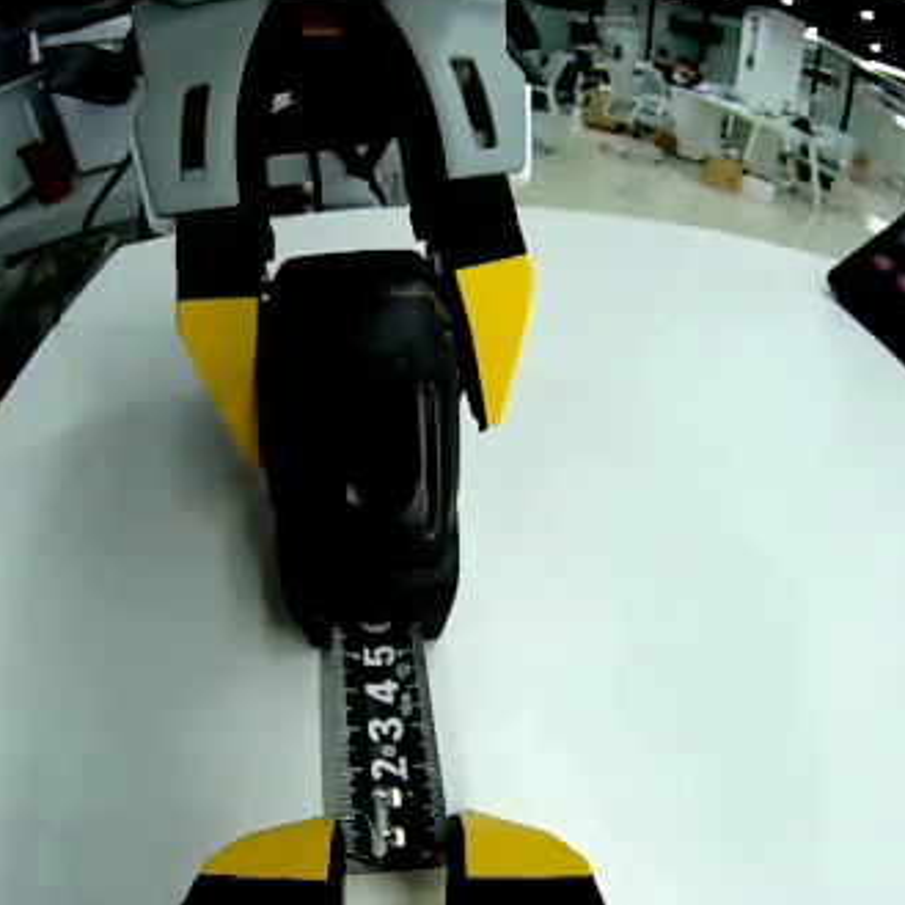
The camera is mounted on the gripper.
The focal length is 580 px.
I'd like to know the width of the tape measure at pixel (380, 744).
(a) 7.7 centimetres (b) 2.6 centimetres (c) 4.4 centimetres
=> b
